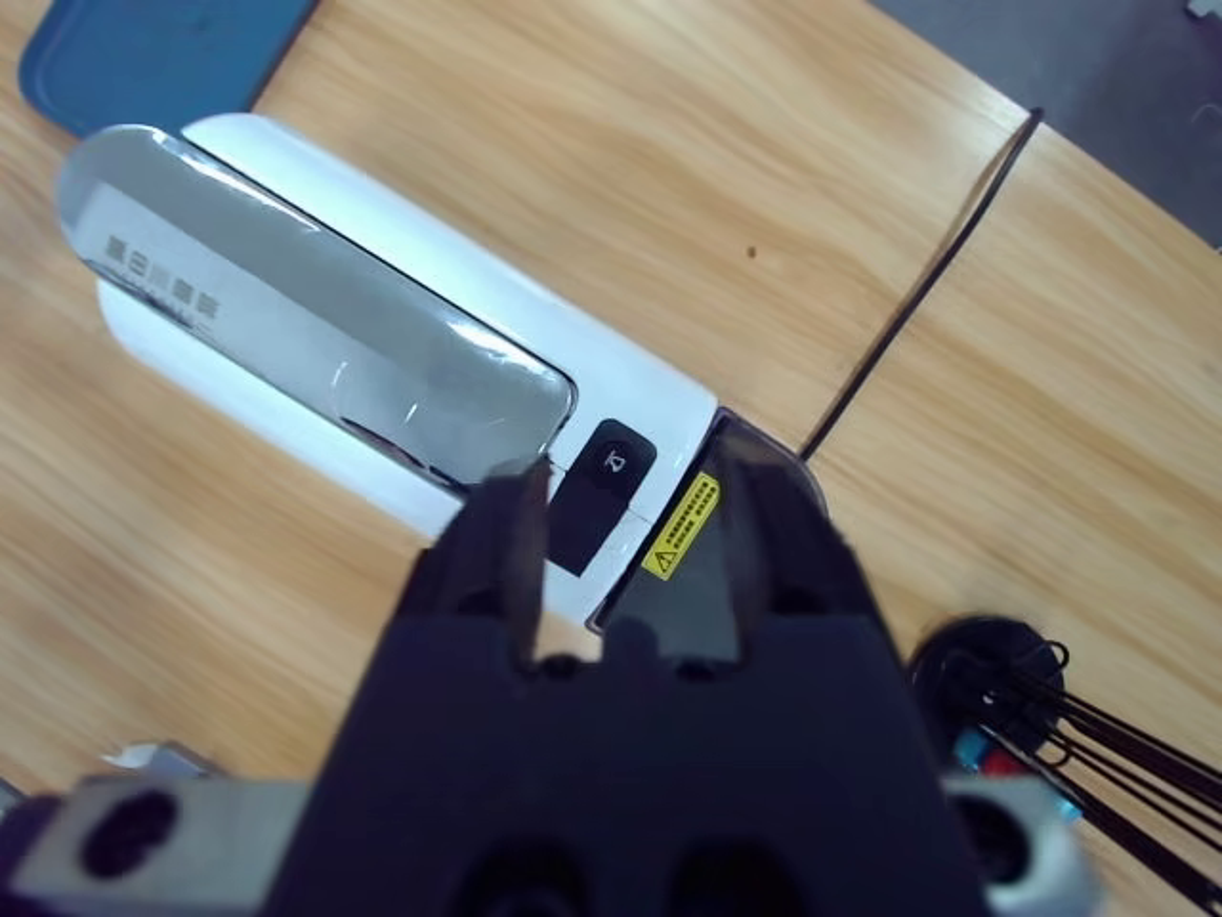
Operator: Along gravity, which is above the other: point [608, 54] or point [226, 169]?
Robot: Point [226, 169].
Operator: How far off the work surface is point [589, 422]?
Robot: 22.2 centimeters.
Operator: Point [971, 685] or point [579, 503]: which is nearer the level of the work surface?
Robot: Point [971, 685].
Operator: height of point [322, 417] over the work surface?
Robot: 21.5 centimeters.
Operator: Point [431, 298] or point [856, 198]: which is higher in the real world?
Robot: Point [431, 298].
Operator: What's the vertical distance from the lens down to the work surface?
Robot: 39.3 centimeters.
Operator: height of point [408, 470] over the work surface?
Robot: 21.4 centimeters.
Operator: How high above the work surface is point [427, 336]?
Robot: 22.1 centimeters.
